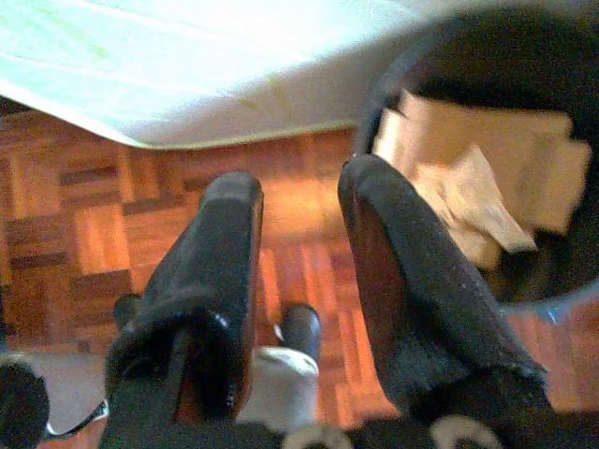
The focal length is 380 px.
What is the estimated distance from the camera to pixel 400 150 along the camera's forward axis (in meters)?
0.44

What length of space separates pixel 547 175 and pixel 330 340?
0.43m

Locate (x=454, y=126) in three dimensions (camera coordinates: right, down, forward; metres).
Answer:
(0.180, -0.109, 0.441)

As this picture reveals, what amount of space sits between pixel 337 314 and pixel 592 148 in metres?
0.44

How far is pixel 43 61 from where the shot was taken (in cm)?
33.2

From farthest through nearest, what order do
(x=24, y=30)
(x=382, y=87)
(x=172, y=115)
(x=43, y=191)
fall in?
1. (x=43, y=191)
2. (x=172, y=115)
3. (x=382, y=87)
4. (x=24, y=30)

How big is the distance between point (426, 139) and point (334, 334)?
1.264 feet

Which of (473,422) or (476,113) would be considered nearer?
(473,422)

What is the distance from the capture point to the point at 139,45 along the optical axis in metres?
0.33

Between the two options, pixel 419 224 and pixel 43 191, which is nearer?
pixel 419 224

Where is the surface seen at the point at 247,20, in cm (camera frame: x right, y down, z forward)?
(-4.4, -16.7, 31.6)

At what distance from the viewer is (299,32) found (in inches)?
13.68

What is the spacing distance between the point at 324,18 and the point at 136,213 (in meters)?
0.53

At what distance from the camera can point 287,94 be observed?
1.562 feet

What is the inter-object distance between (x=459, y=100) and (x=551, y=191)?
14.6 cm

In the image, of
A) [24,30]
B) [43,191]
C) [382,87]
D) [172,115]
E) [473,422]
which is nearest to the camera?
[473,422]

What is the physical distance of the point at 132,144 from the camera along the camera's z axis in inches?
25.31

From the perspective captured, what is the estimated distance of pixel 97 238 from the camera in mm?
718

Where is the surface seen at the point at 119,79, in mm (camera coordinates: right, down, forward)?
(-187, -146, 392)

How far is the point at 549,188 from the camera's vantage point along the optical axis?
0.41 metres

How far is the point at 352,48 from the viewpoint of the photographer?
1.261ft

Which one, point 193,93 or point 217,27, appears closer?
point 217,27

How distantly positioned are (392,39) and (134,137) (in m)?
0.42
